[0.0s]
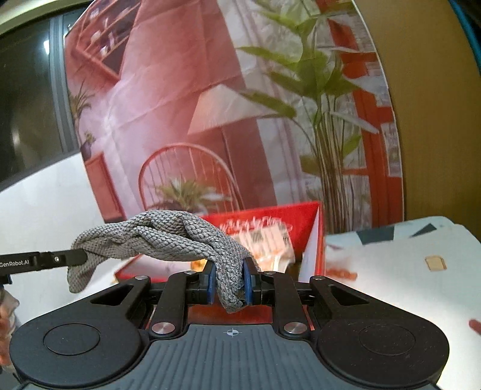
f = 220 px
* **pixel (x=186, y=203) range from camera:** 78 centimeters
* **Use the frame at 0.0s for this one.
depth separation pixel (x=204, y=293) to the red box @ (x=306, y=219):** 30 centimeters
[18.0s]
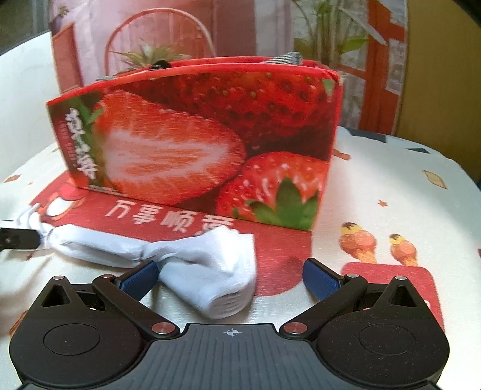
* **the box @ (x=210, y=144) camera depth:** 16 centimeters
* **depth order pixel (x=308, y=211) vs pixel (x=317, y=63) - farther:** pixel (x=317, y=63)
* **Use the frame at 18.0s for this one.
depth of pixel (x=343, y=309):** 7 centimeters
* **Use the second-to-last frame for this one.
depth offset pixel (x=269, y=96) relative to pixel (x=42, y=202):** -38 centimeters
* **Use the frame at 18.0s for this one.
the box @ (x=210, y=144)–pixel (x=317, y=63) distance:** 24 centimeters
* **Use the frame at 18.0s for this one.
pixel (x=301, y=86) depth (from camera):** 11 centimeters
